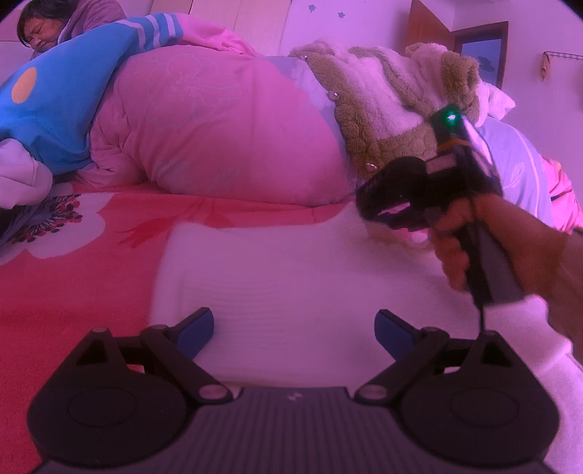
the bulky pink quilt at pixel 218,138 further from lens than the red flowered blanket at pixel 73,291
yes

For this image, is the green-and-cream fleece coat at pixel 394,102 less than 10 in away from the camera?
no

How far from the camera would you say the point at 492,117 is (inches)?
approximately 15.9 in

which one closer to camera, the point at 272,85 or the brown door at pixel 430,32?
the point at 272,85

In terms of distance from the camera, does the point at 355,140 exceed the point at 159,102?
yes

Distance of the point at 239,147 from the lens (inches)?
approximately 12.8 in

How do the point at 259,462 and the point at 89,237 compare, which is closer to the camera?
the point at 259,462

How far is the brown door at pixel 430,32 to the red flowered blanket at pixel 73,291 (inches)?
approximately 107.9 in

